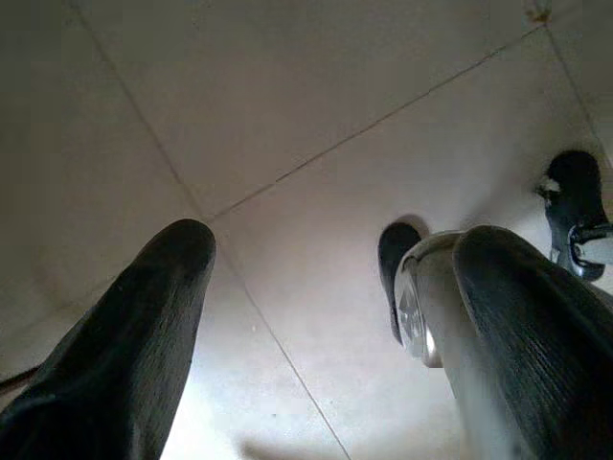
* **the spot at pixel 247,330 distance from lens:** 0.662 m
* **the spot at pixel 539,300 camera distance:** 0.070 m
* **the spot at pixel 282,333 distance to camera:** 0.652 m
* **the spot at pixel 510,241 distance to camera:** 0.090 m
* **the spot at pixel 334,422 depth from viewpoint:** 0.665 m
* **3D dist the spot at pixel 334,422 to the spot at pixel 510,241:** 0.662 m
